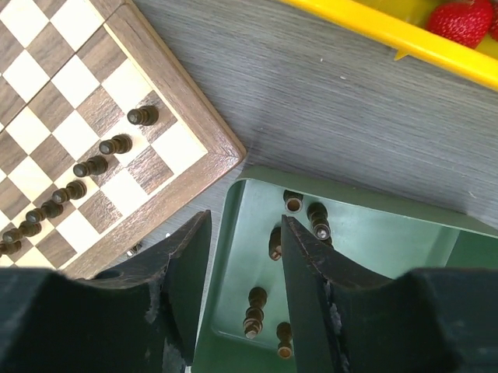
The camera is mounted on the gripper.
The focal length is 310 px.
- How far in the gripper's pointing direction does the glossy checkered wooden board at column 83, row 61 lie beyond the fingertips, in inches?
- 5 in more.
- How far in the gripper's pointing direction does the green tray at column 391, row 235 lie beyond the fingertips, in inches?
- 2 in more.
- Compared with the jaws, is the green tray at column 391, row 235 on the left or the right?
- Right, I think.
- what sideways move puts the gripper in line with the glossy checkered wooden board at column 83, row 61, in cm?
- 13 cm left.
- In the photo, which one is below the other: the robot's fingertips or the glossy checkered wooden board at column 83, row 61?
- The robot's fingertips appear below the glossy checkered wooden board at column 83, row 61 in the photo.
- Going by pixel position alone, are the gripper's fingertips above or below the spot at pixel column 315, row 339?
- In the picture, the gripper's fingertips are above the spot at pixel column 315, row 339.
